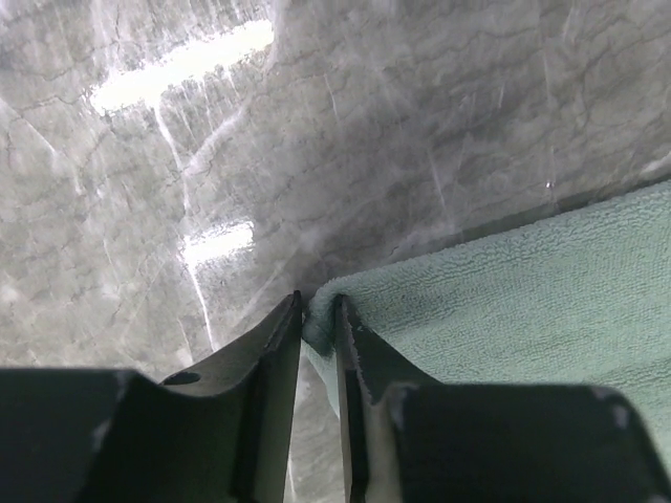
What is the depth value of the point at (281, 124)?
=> 12.3 centimeters.
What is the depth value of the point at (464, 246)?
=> 14.2 centimeters.
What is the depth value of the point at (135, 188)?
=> 13.1 centimeters.
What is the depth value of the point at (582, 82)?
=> 12.0 centimeters.
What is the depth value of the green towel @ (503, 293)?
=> 15.0 centimeters.
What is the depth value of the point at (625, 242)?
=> 14.1 centimeters.
